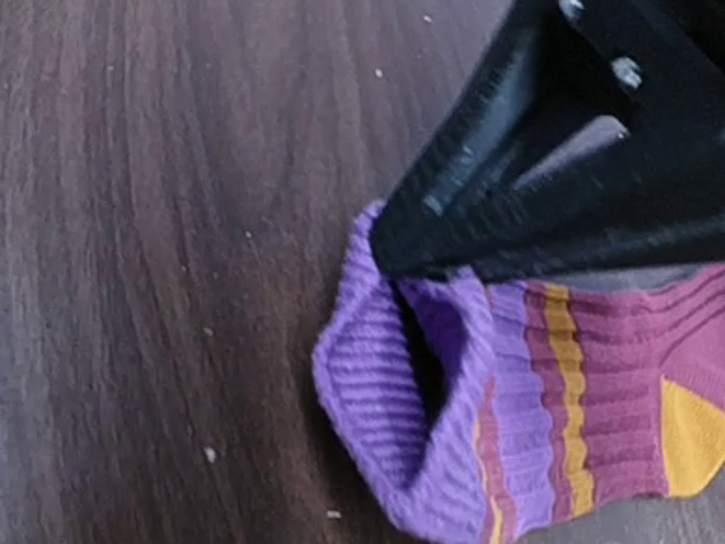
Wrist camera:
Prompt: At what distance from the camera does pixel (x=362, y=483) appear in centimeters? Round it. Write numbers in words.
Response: Fifteen centimetres

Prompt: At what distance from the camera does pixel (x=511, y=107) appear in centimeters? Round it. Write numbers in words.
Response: Thirteen centimetres

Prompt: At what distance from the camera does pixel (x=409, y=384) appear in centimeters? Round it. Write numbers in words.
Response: Fourteen centimetres

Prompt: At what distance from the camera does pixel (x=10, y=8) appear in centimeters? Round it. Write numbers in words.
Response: Fourteen centimetres

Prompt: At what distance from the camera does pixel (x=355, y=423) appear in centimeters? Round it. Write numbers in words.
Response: Thirteen centimetres

